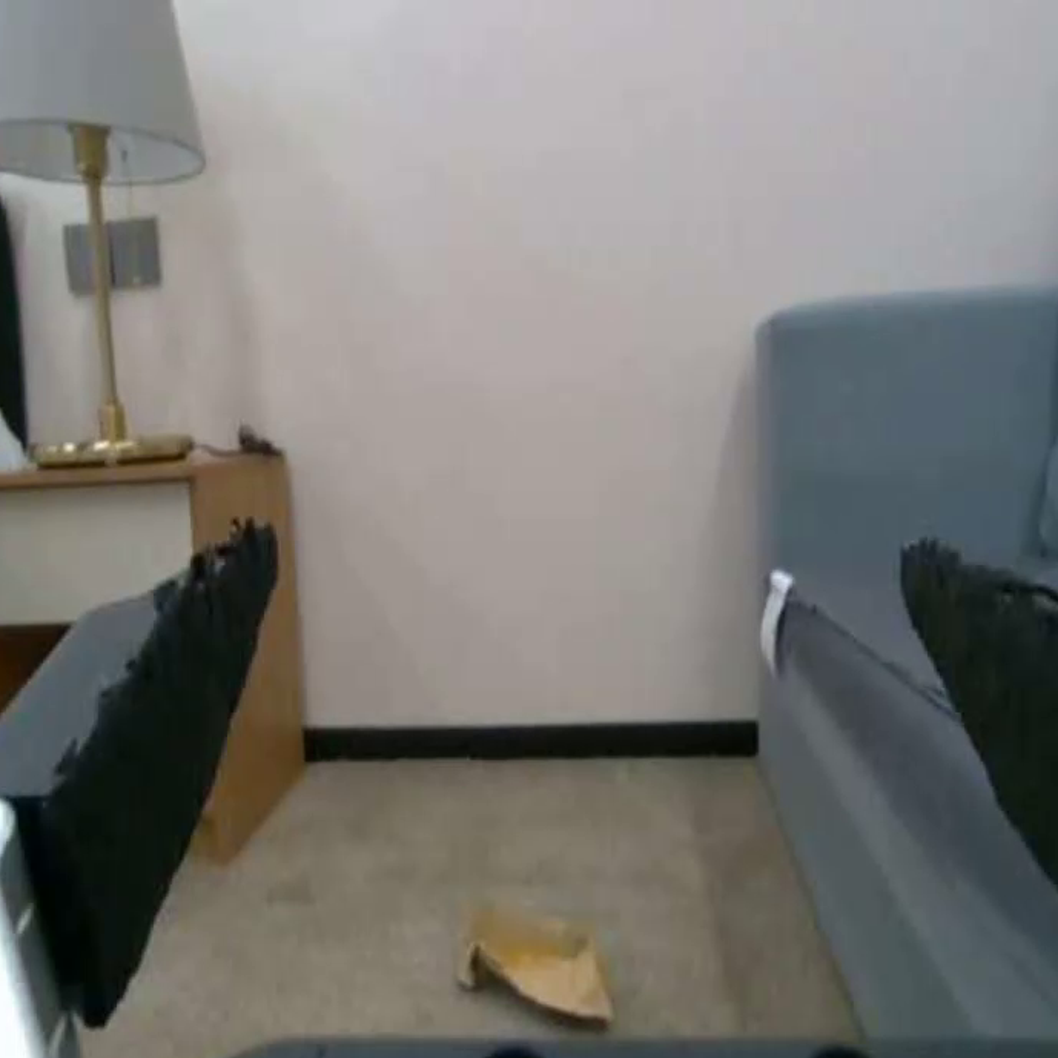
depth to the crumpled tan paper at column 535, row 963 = 80.1 cm
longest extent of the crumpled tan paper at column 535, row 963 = 16.2 cm
